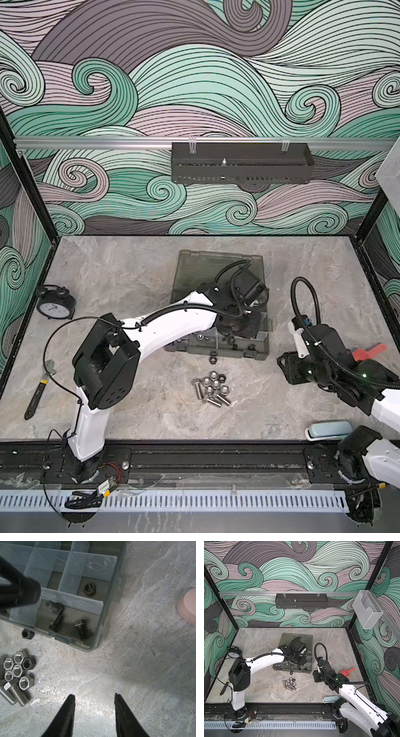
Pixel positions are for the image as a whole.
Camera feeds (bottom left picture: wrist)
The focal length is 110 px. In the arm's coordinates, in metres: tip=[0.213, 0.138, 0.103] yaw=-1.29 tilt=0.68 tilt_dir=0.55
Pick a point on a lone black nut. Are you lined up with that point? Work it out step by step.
Lone black nut: at (27, 633)
Going straight down, the gripper lands at: (104, 679)
Error right in the image: about -0.157 m
Error up in the image: about 0.082 m
Image right, in the arm's axes = (cos(yaw), sin(yaw)) = (cos(-1.29), sin(-1.29)) = (0.277, -0.961)
Image up, in the arm's axes = (-sin(yaw), cos(yaw)) = (0.961, 0.277)
Move = error right * image right + error up * image up = -0.157 * (0.277, -0.961) + 0.082 * (0.961, 0.277) = (0.035, 0.174) m
Target = tip + move = (0.213, 0.138) + (0.035, 0.174) = (0.248, 0.312) m
Distance to move = sqrt(0.035^2 + 0.174^2) = 0.177 m
Lined up (within 0.02 m)? 0.177 >= 0.02, so no
